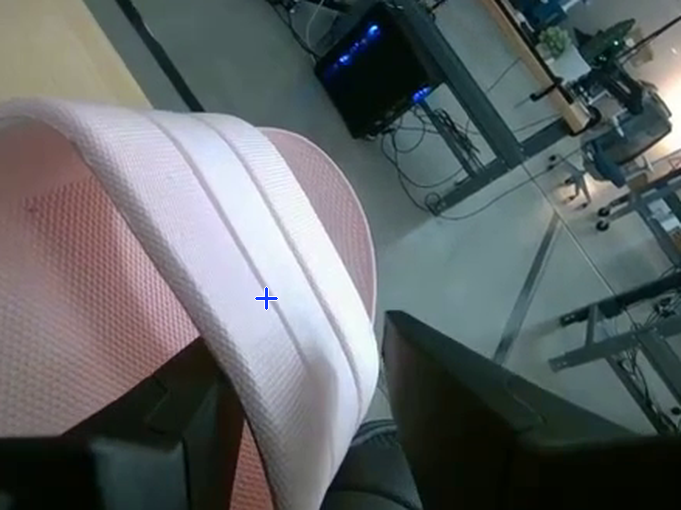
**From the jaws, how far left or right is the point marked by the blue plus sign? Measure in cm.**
1.2 cm left

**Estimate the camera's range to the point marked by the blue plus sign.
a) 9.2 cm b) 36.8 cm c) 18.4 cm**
a) 9.2 cm

